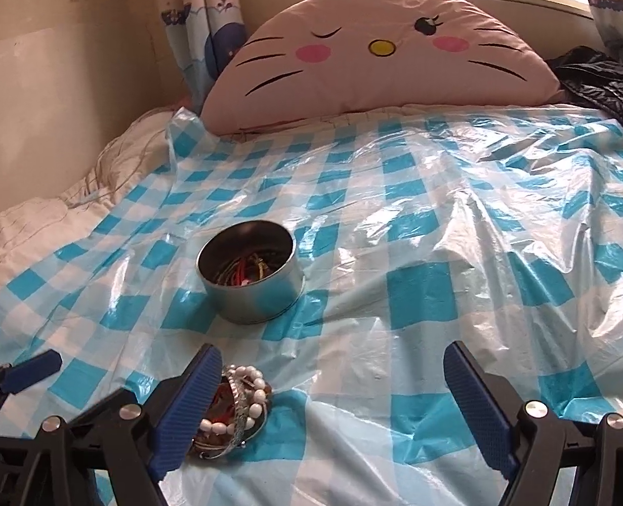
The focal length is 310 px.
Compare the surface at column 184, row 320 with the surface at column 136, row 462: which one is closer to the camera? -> surface at column 136, row 462
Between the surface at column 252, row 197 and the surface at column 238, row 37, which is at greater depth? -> surface at column 238, row 37
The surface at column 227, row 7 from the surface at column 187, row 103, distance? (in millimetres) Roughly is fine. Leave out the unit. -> 376
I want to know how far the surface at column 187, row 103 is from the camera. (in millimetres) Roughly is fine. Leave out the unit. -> 911
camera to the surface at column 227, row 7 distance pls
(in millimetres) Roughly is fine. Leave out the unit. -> 792
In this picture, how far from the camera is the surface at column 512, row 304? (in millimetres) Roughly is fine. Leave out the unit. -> 196
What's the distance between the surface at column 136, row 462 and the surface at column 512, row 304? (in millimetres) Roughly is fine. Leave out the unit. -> 240
